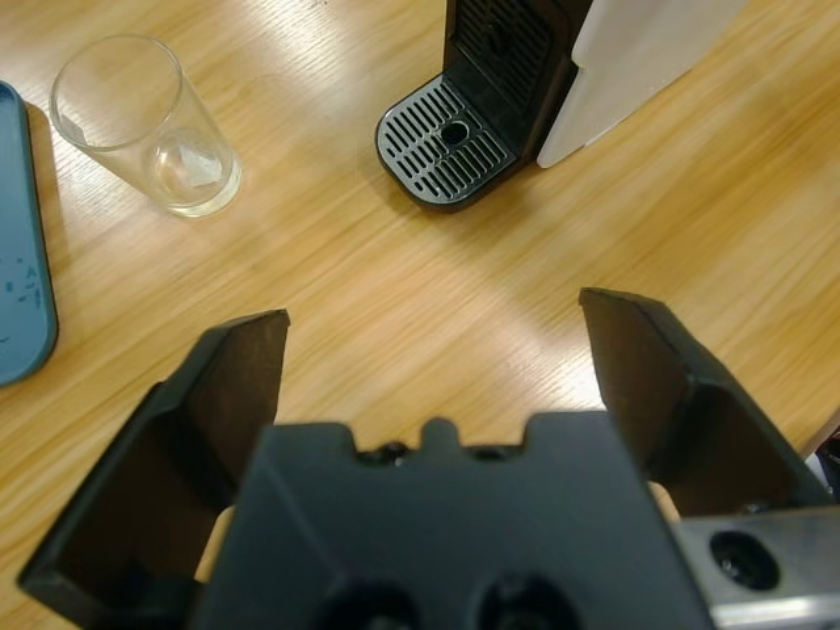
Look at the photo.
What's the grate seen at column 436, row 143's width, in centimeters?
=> 7.0
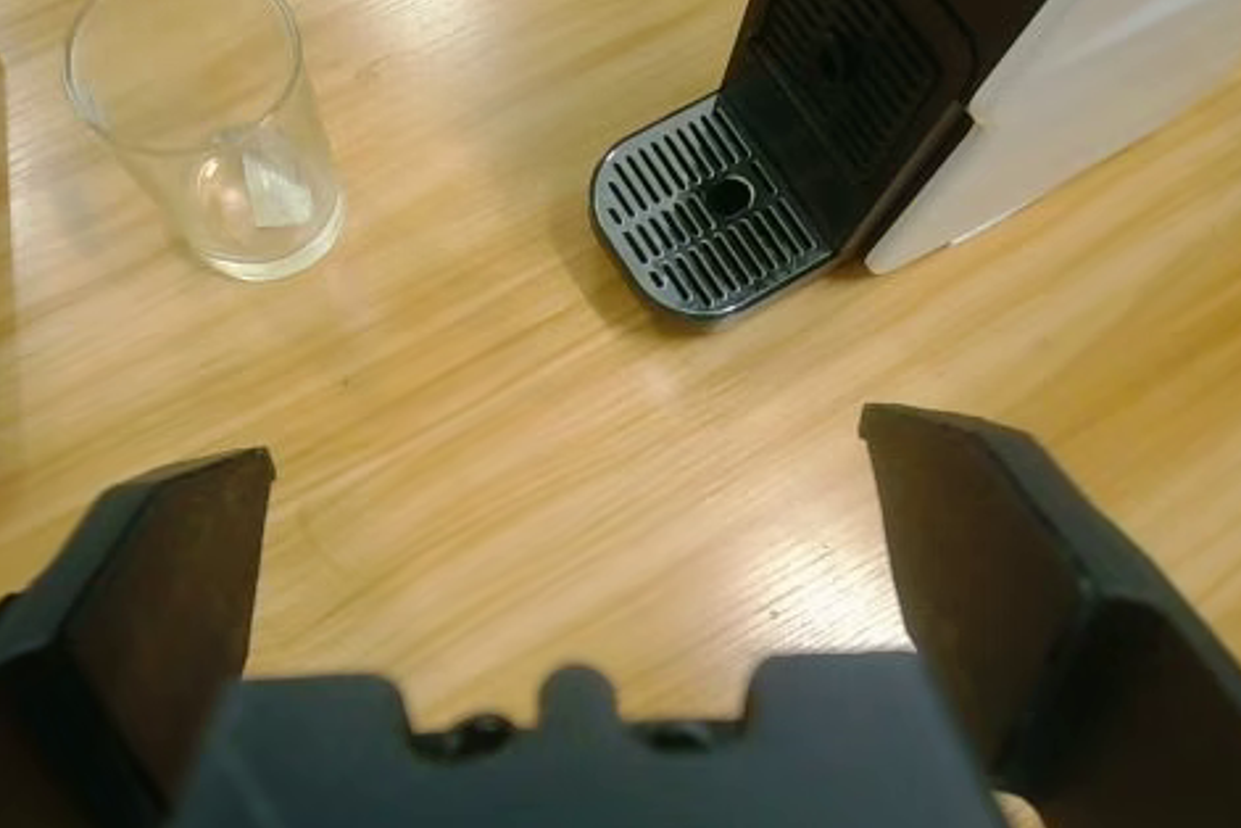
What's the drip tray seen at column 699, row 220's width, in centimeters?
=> 7.2
